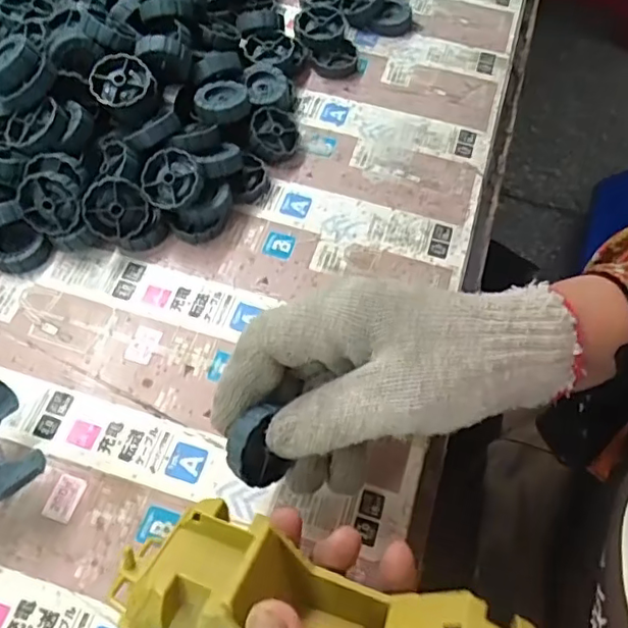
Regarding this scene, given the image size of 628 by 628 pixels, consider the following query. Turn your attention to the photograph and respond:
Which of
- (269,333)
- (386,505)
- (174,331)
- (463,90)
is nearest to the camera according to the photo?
(269,333)

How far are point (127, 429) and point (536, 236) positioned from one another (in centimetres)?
100.8

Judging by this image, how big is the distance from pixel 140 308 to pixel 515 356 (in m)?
0.24

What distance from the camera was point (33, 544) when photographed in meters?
0.33

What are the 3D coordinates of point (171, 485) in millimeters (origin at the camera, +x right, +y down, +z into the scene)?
(-79, 95, 341)

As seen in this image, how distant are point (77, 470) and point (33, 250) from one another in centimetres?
14.8

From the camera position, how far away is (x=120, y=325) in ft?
1.27

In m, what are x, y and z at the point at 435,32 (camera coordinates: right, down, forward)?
(0.105, -0.243, 0.500)

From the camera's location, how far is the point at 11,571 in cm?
32.3

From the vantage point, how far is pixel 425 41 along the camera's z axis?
498 millimetres

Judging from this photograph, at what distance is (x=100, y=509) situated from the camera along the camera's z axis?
0.34m

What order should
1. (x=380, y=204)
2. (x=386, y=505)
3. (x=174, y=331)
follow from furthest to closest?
(x=380, y=204) → (x=174, y=331) → (x=386, y=505)

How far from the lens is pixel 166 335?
38.4 centimetres

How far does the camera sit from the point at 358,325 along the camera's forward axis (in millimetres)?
268

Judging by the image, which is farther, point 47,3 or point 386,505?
point 47,3

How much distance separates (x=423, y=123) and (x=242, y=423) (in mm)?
295

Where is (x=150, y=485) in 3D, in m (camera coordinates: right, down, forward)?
(-0.090, 0.095, 0.341)

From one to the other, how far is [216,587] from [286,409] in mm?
80

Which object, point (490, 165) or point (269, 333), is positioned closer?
point (269, 333)

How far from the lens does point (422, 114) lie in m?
0.47

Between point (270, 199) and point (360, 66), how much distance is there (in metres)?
0.15

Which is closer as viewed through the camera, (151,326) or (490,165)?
(151,326)

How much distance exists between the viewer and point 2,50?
39.4cm
